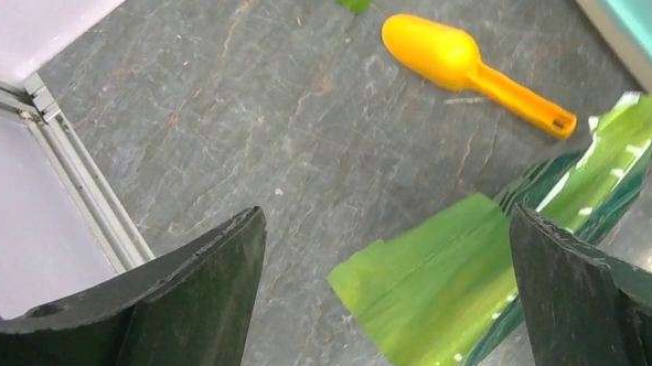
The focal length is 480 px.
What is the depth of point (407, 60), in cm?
51.3
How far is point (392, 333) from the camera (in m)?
0.279
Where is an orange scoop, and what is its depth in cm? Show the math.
Pixel: (435, 47)
Endpoints: (383, 24), (575, 120)
Size in pixels = √((575 - 383)² + (120 - 24)²) = 215 px
True size ≈ 22.7 cm
Depth = focal length × true size / size in pixels = 480 × 22.7 / 215 = 50.7 cm
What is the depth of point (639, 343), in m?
0.073
